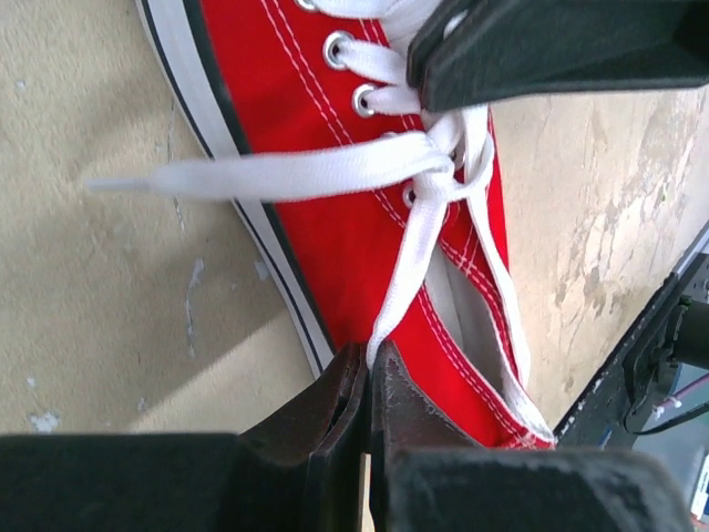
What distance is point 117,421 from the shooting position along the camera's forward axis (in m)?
0.142

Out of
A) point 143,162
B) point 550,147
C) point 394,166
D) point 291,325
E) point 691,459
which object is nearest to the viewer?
point 394,166

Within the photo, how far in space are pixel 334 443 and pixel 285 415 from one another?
0.019m

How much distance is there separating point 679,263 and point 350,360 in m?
0.478

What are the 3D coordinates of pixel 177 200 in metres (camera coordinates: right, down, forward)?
(-0.050, -0.019, 0.141)

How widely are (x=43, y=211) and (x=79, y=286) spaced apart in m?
0.021

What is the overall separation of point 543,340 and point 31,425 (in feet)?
0.875

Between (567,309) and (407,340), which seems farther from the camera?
(567,309)

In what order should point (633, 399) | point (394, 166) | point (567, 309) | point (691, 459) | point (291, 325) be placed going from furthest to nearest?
1. point (691, 459)
2. point (633, 399)
3. point (567, 309)
4. point (291, 325)
5. point (394, 166)

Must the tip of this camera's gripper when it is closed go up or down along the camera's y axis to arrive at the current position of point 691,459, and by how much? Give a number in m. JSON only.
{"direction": "down", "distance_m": 0.262}

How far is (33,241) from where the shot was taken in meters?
0.122

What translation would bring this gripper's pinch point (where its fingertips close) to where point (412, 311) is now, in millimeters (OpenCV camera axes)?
(13, -12, 4)

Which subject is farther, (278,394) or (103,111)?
(278,394)

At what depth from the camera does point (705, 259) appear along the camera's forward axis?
0.473 meters

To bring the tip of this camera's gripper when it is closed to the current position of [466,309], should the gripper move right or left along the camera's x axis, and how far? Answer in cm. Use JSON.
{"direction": "right", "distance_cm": 3.2}

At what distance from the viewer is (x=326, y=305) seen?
0.144 meters

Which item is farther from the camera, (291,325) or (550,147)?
(550,147)

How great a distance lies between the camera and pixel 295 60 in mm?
123

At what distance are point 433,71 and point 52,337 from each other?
116 mm

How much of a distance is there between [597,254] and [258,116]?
0.285 meters

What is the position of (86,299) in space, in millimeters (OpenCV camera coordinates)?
(-70, 9, 131)

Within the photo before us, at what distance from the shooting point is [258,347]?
167 millimetres

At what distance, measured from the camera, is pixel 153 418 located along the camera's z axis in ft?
0.487

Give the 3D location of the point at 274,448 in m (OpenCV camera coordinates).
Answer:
(-0.012, 0.027, 0.070)

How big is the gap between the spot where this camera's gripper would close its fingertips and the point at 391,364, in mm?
32

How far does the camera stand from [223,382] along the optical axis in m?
0.161

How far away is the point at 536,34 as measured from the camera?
106 mm
